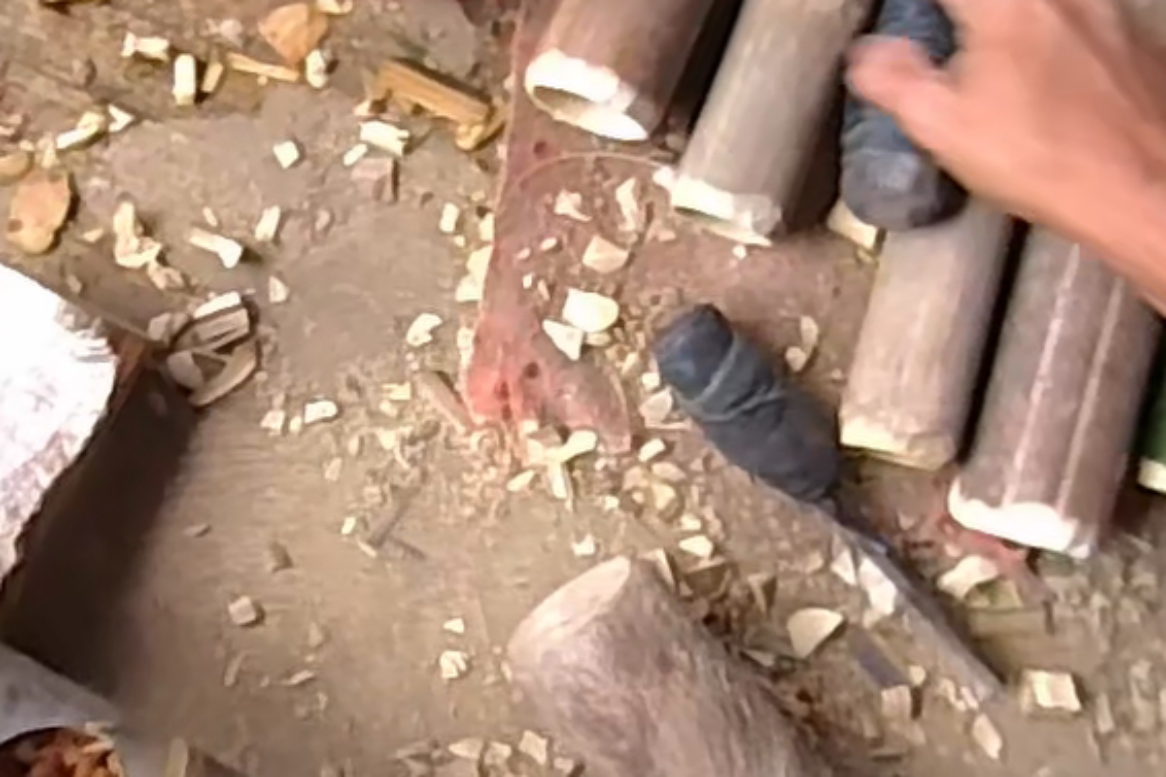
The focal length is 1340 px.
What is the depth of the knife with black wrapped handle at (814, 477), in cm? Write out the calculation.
Opposite edges: (654, 334), (1002, 682)
Physical size ≈ 19.9 cm
Size in pixels = √((1002 − 654)² + (682 − 334)²) = 492 px
Distance = focal length × physical size / size in pixels = 1340 × 19.9 / 492 = 54.2 cm
